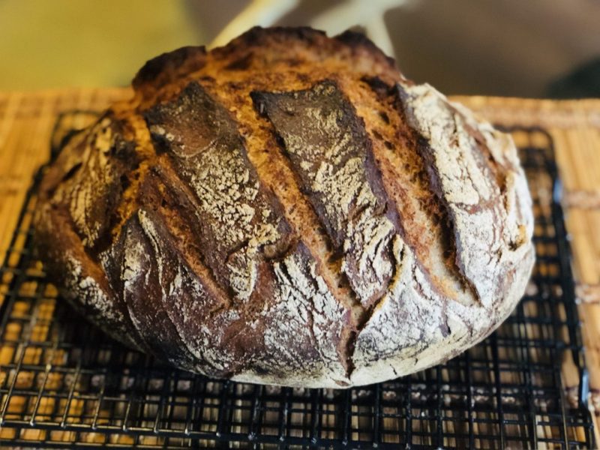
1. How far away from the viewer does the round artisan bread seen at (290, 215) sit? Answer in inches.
15.0 inches
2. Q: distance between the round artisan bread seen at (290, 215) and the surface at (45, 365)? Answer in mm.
167 millimeters
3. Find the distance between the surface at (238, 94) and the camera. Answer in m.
0.409 meters
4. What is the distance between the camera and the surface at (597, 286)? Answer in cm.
49.2 centimeters
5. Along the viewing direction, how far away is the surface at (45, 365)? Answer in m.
0.437 meters
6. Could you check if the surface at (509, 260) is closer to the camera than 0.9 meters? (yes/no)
yes
